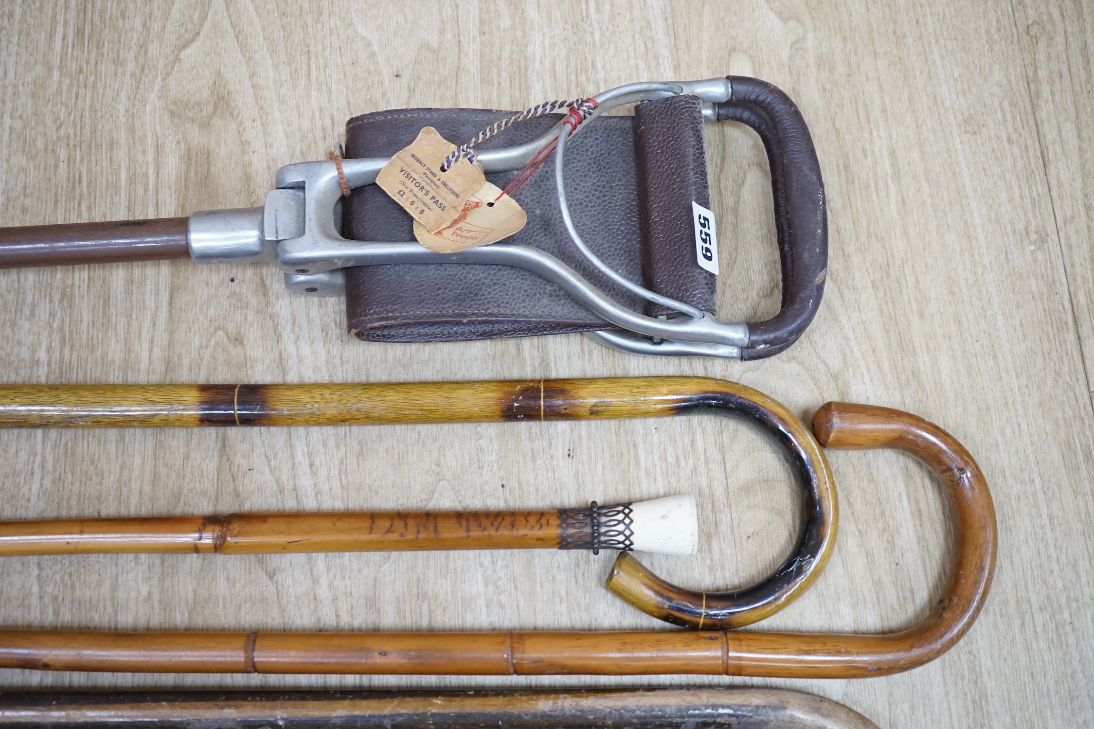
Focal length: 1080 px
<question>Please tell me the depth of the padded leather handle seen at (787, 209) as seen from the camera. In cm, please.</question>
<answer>Looks like 55.0 cm.</answer>
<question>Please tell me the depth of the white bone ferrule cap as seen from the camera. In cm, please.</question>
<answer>Looks like 53.8 cm.</answer>
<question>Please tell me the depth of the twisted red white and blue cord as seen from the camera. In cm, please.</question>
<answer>Looks like 52.0 cm.</answer>
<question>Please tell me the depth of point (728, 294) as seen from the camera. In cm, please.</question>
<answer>Looks like 58.5 cm.</answer>
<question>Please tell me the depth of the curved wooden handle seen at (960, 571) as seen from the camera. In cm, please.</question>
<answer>Looks like 54.5 cm.</answer>
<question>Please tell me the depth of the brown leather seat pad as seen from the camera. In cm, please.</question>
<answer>Looks like 53.5 cm.</answer>
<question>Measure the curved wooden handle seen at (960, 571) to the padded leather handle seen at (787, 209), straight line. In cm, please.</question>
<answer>It's about 20.2 cm.</answer>
